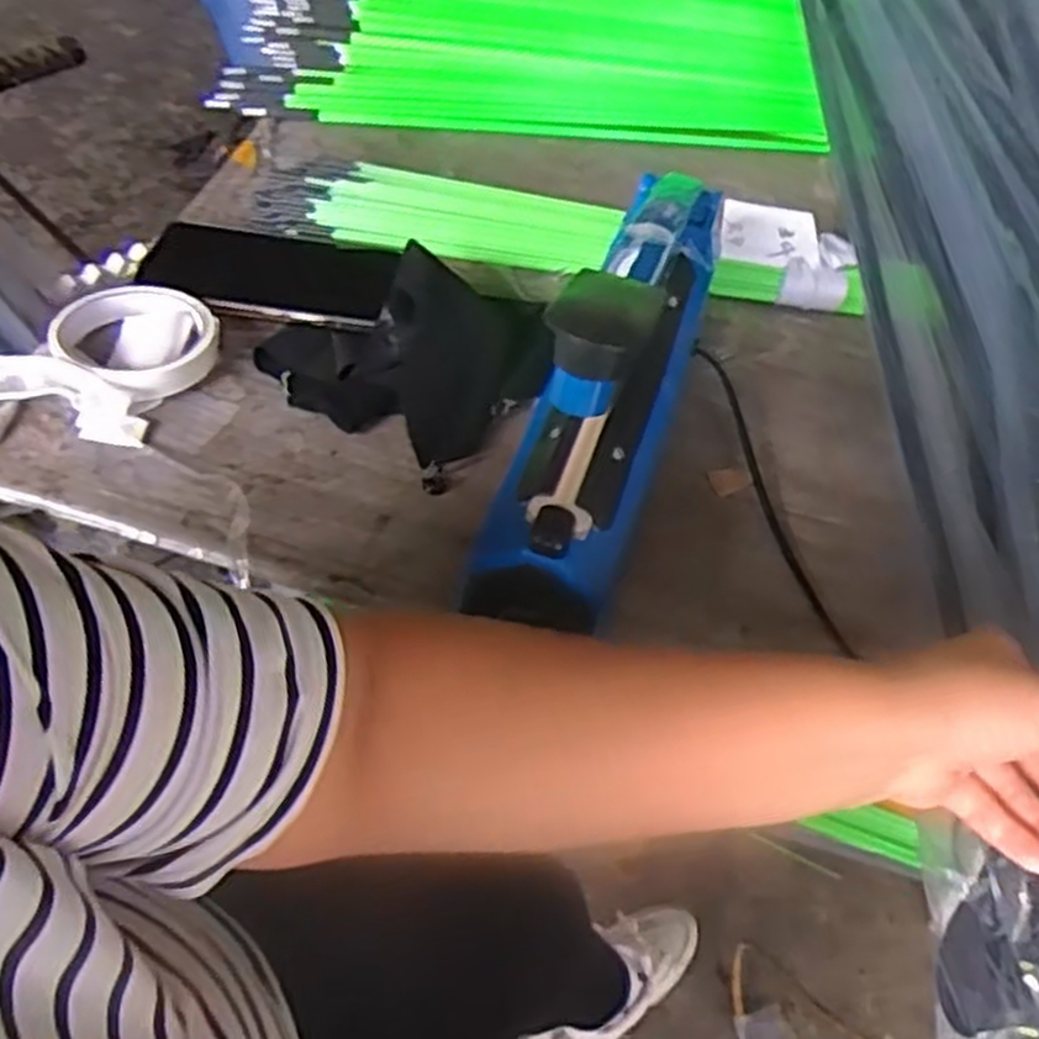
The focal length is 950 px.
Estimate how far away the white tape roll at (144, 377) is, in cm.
56.1
